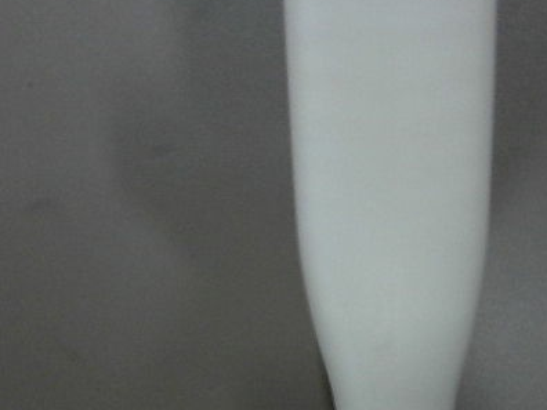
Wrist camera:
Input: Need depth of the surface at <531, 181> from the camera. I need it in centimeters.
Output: Depth: 20.6 centimeters.
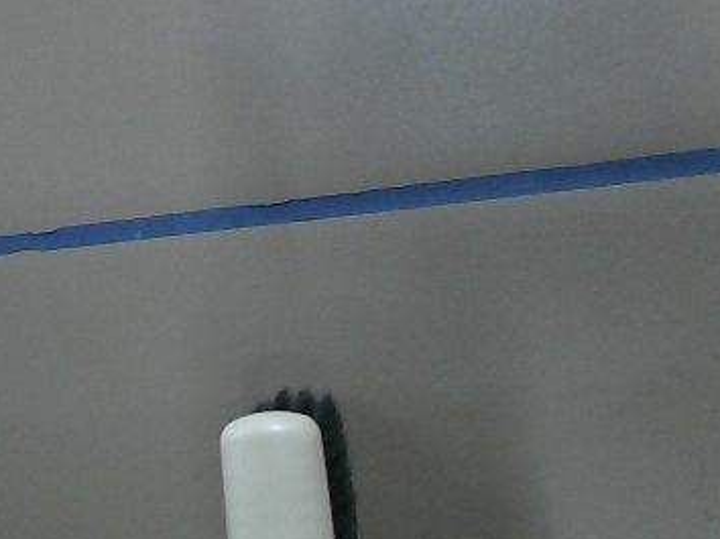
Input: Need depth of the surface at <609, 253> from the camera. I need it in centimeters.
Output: Depth: 38.1 centimeters.
